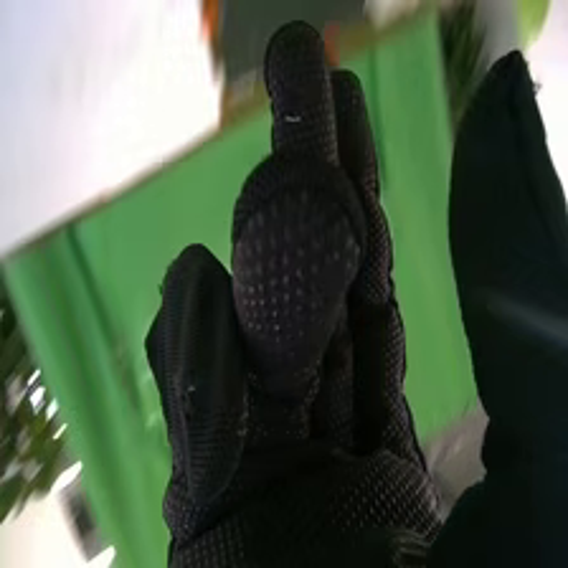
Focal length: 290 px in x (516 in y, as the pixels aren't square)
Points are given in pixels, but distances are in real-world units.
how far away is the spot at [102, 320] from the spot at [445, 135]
approximately 5.2 ft
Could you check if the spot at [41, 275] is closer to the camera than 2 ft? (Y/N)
N
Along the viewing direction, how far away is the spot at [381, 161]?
approximately 4.4 ft
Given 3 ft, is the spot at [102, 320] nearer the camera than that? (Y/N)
N
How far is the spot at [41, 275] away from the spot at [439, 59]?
approximately 5.8 ft
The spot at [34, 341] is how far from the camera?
approximately 3.8 ft
